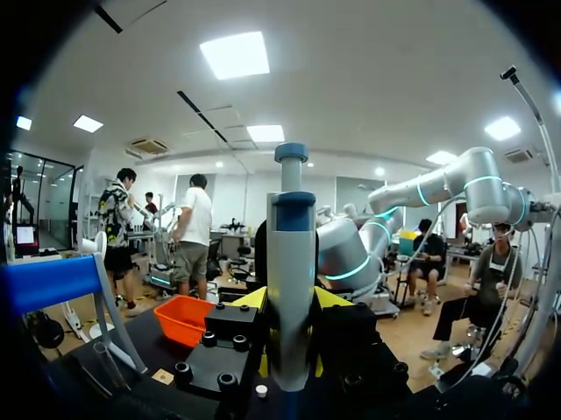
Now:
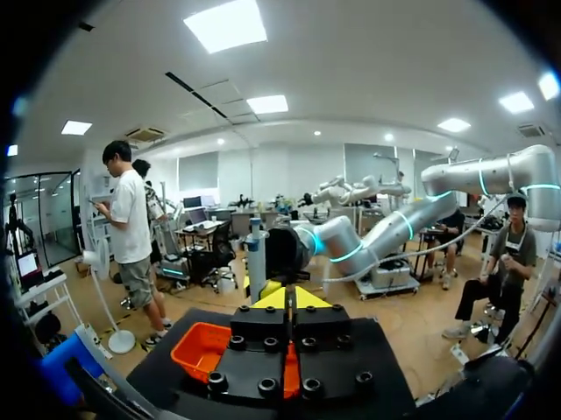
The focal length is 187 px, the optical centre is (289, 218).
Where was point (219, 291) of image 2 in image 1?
hidden
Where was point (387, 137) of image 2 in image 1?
[377, 172]
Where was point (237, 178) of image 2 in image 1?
[231, 201]
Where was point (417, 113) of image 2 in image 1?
[406, 147]
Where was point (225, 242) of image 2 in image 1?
[214, 259]
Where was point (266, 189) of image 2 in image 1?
[257, 215]
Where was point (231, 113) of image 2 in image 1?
[232, 138]
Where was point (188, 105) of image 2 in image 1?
[193, 125]
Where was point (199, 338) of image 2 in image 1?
[180, 308]
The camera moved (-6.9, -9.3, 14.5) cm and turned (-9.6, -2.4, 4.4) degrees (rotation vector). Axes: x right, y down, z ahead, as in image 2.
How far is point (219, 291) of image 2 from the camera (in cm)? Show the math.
Same point in image 1: hidden, so can't triangulate
Depth: about 209.0 cm
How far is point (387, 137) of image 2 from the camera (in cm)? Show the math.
Same point in image 1: (377, 172)
Lens distortion: too large to triangulate
Depth: about 388.7 cm
